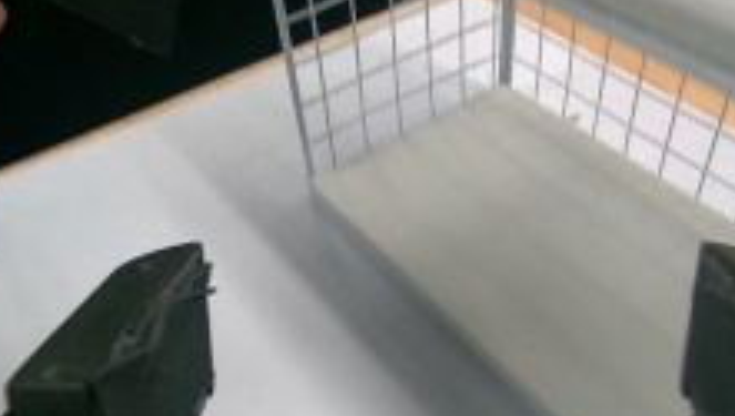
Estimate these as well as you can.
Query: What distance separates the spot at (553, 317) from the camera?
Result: 0.337 m.
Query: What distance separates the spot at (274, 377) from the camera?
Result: 0.349 m.
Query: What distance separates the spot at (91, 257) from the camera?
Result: 0.426 m.
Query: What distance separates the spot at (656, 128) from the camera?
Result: 0.454 m.
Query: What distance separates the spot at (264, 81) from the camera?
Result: 0.546 m.
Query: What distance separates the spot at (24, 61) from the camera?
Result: 1.007 m.
